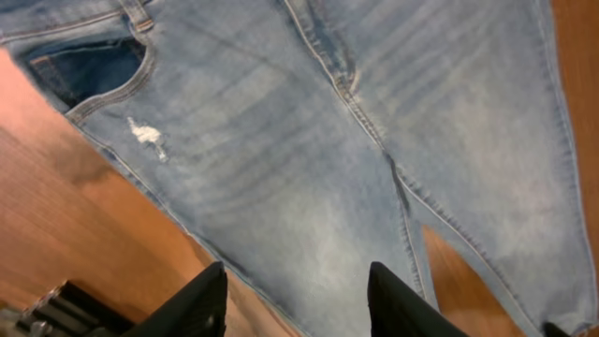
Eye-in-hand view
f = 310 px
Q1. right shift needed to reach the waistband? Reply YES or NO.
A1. NO

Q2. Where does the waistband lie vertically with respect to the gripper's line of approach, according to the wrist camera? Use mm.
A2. up by 74 mm

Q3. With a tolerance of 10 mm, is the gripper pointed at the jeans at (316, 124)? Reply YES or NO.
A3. NO

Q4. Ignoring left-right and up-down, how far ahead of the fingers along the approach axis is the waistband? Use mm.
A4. roughly 172 mm

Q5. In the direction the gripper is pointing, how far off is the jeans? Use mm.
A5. roughly 216 mm

